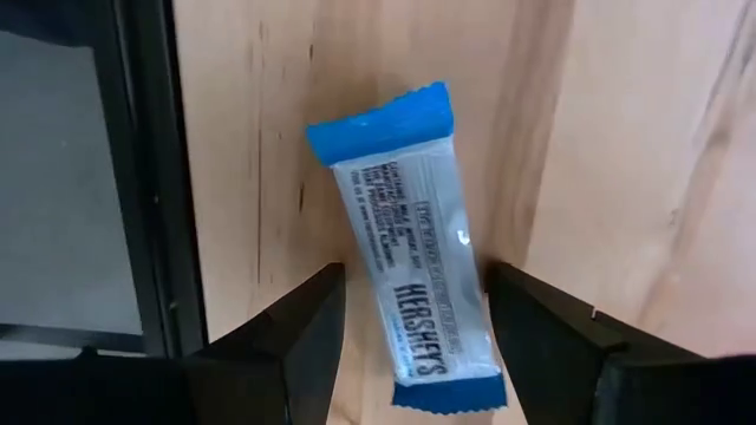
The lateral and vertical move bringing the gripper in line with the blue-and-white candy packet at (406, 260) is 0.5 centimeters to the left and 1.0 centimeters up.
